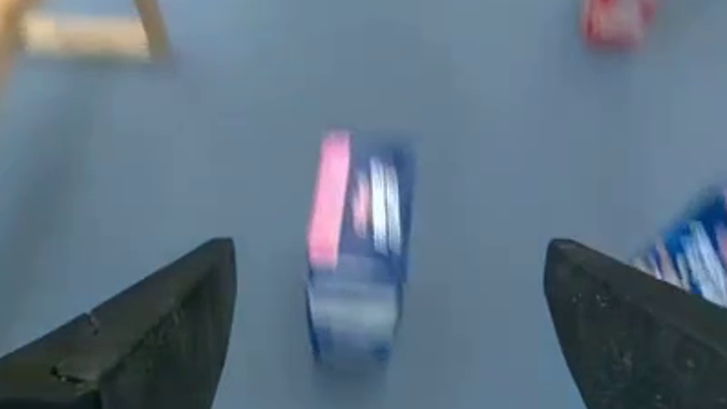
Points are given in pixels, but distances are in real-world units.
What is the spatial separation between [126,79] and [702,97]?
0.436m

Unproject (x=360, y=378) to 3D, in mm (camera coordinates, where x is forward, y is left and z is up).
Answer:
(336, 2, -96)

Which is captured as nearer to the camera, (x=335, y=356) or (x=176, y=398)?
(x=176, y=398)

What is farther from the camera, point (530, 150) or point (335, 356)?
point (530, 150)

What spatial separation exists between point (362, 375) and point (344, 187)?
0.438 feet

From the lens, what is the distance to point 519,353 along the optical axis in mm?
348

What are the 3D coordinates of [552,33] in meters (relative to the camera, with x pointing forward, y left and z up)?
(0.477, -0.153, 0.139)

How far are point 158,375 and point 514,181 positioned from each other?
35.8 cm

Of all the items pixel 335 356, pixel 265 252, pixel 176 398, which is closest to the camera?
pixel 176 398

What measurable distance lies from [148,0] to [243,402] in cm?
27.6

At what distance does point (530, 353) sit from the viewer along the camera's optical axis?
1.141 feet

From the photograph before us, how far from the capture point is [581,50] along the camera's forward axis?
469 mm

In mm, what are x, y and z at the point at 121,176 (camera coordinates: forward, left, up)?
(393, 164, 19)

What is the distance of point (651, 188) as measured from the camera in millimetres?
407

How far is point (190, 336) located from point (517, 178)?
0.351m

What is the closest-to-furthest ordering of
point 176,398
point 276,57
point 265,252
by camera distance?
point 176,398
point 265,252
point 276,57

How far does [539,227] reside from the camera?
38.8cm

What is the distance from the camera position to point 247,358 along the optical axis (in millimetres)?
338

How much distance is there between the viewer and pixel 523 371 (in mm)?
342

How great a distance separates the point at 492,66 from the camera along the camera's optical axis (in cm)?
45.6

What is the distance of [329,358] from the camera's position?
333 millimetres

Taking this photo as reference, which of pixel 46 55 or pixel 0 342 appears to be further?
pixel 46 55

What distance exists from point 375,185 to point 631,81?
29.9 cm
